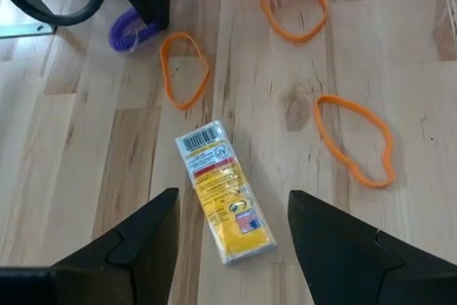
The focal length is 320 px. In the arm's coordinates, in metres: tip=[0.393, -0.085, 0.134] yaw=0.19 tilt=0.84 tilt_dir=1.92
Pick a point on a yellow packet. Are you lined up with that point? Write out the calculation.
Yellow packet: at (240, 229)
Spot straight below the gripper: (251, 258)
Error right in the image ≈ -0.006 m
Error up in the image ≈ 0.017 m
Image right, in the arm's axes = (cos(yaw), sin(yaw)) = (cos(0.19), sin(0.19)) = (0.982, 0.189)
Image up, in the arm's axes = (-sin(yaw), cos(yaw)) = (-0.189, 0.982)
Move = error right · image right + error up · image up = -0.006 · (0.982, 0.189) + 0.017 · (-0.189, 0.982) = (-0.009, 0.016) m
Goal = tip + move = (0.393, -0.085) + (-0.009, 0.016) = (0.384, -0.069) m
Distance to move = √((-0.009)² + 0.016²) = 0.018 m
Lined up (within 0.02 m)? 0.018 < 0.02, so yes
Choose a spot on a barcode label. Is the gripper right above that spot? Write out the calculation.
Barcode label: at (204, 136)
Spot straight below the gripper: (251, 258)
Error right in the image ≈ -0.027 m
Error up in the image ≈ 0.085 m
Image right, in the arm's axes = (cos(yaw), sin(yaw)) = (cos(0.19), sin(0.19)) = (0.982, 0.189)
Image up, in the arm's axes = (-sin(yaw), cos(yaw)) = (-0.189, 0.982)
Move = error right · image right + error up · image up = -0.027 · (0.982, 0.189) + 0.085 · (-0.189, 0.982) = (-0.043, 0.078) m
Goal = tip + move = (0.393, -0.085) + (-0.043, 0.078) = (0.350, -0.007) m
Distance to move = √((-0.043)² + 0.078²) = 0.089 m
Lined up (within 0.02 m)? 0.089 ≥ 0.02, so no
